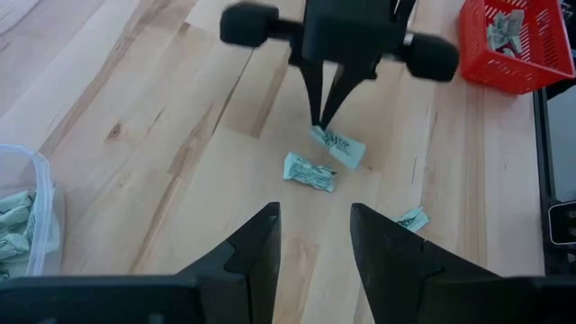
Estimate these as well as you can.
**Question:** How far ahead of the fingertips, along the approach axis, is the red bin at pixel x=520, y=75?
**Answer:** ~26.7 cm

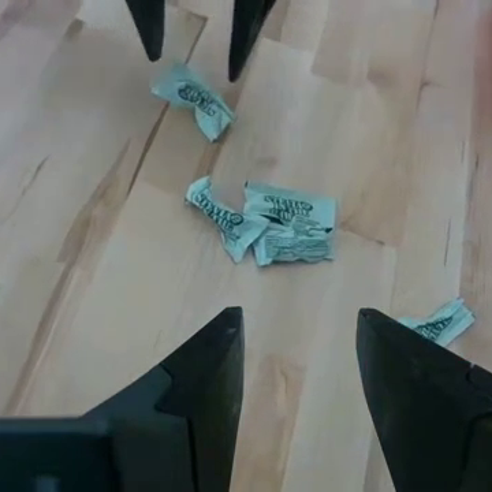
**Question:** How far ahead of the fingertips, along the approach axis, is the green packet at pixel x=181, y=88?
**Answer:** ~22.9 cm

